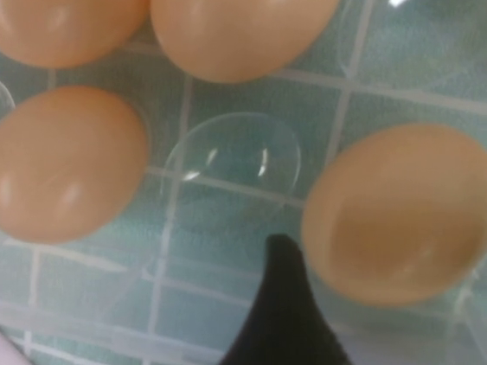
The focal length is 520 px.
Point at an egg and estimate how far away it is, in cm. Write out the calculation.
Location: (63, 163)
Opposite edges: (21, 104), (102, 225)
Size in pixels = sqrt((102 - 21)^2 + (225 - 104)^2) = 146 px
Physical size ≈ 4.1 cm
Distance from the camera = focal length * physical size / size in pixels = 520 * 4.1 / 146 = 14.6 cm
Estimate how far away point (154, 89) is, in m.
0.168
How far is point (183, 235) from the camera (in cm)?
17.7
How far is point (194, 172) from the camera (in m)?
0.171
